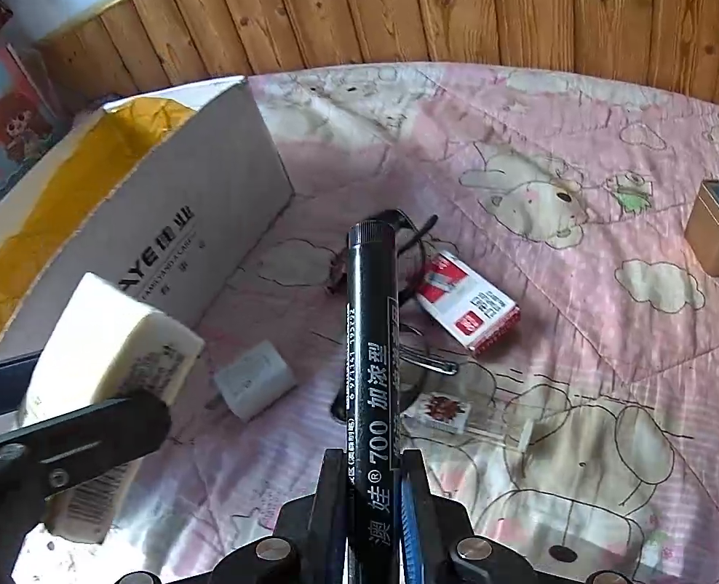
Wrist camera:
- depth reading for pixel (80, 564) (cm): 20.9
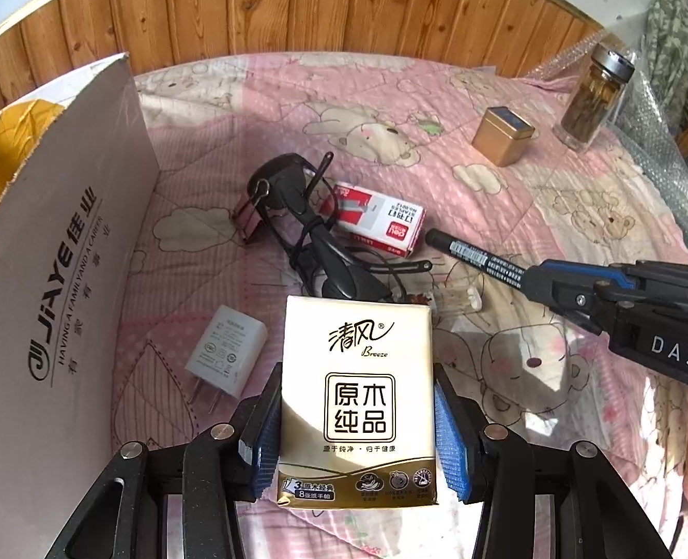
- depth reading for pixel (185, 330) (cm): 17.4
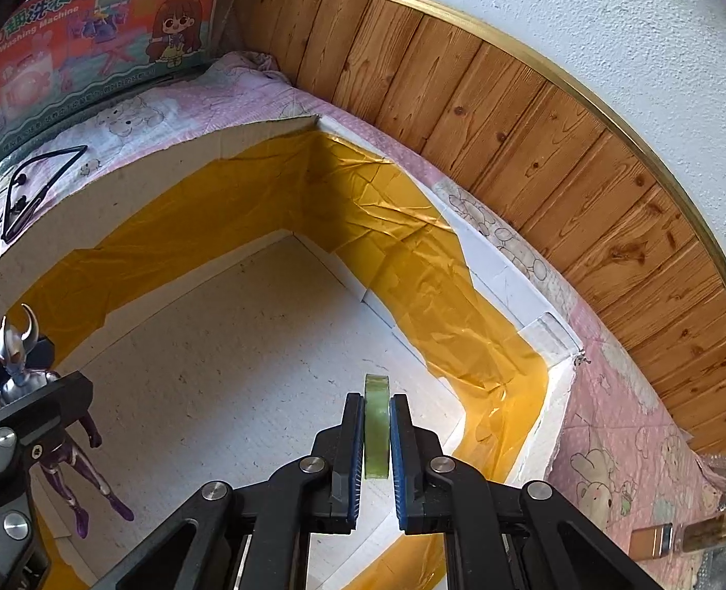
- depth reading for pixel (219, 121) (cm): 35.2
